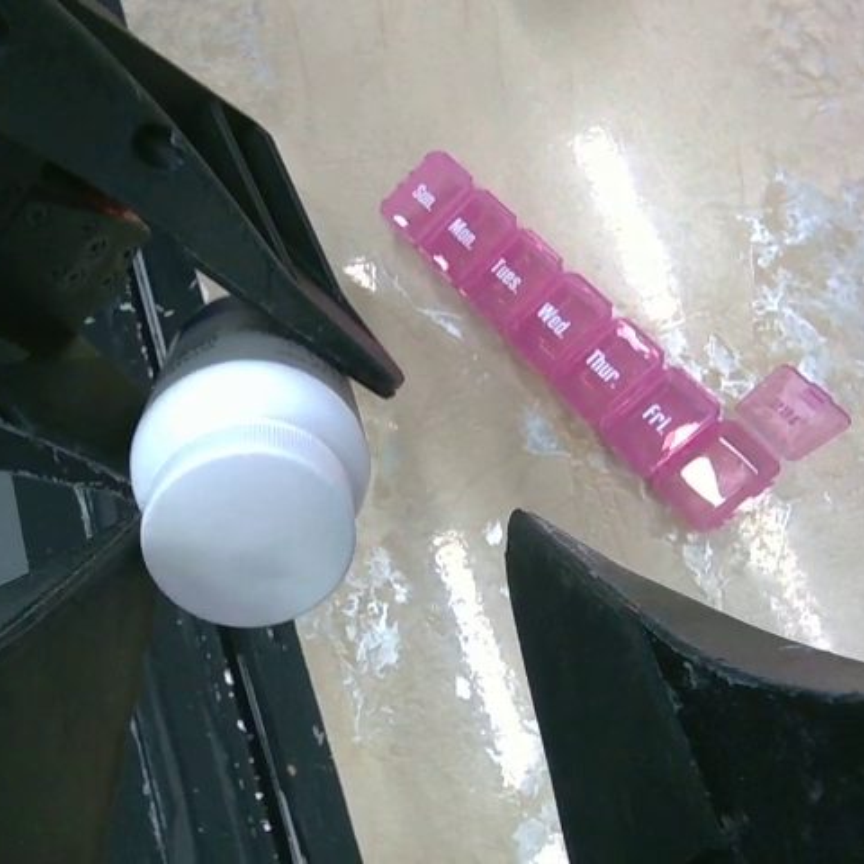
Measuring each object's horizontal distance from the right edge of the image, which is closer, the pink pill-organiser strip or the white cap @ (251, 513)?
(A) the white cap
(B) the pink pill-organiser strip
B
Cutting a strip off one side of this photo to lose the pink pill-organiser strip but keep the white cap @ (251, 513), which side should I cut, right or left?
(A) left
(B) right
B
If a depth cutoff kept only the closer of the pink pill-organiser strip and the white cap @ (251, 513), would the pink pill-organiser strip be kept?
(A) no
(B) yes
A
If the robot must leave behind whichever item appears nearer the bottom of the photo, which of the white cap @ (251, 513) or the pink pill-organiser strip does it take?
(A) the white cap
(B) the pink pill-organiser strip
B
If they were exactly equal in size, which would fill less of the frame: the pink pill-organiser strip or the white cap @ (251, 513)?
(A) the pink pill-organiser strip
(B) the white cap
A
